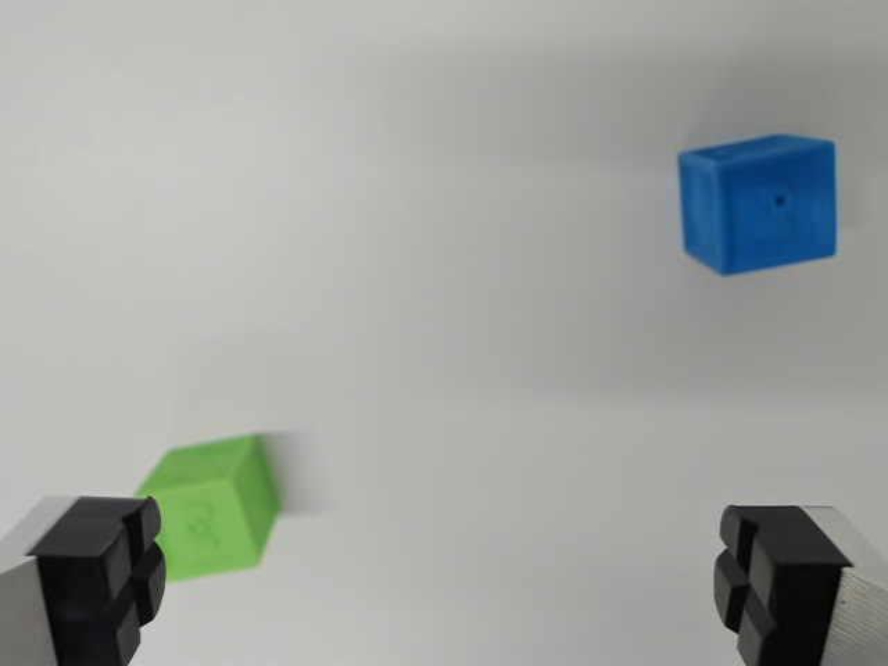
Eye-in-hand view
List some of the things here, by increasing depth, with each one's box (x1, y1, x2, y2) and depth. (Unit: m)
1. blue cube: [678, 135, 837, 275]; 0.327 m
2. green cube: [136, 436, 279, 580]; 0.374 m

